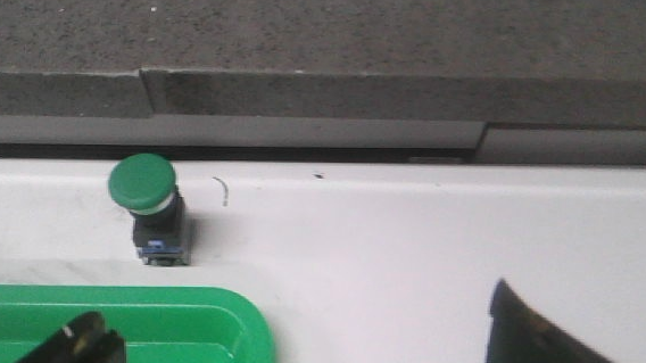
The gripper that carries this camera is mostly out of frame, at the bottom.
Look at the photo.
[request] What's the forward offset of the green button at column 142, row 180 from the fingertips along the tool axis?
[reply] About 19.8 cm
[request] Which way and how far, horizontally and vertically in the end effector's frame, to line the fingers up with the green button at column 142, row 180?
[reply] Left 8.7 cm, down 3.1 cm
